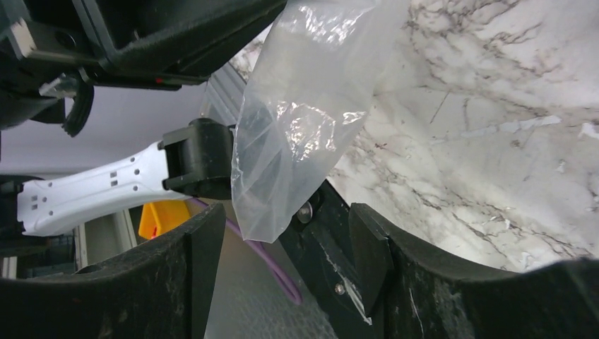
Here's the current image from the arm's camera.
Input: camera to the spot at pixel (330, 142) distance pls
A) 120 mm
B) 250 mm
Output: A) 120 mm
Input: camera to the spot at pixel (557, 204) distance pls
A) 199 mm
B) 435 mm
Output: A) 199 mm
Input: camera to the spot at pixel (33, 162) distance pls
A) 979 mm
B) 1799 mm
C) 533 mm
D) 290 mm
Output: C) 533 mm
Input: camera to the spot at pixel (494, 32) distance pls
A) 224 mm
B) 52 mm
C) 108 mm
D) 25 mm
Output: A) 224 mm
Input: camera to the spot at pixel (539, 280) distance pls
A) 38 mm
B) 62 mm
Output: A) 38 mm
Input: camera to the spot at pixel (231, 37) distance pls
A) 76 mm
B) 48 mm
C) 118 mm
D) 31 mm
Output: C) 118 mm
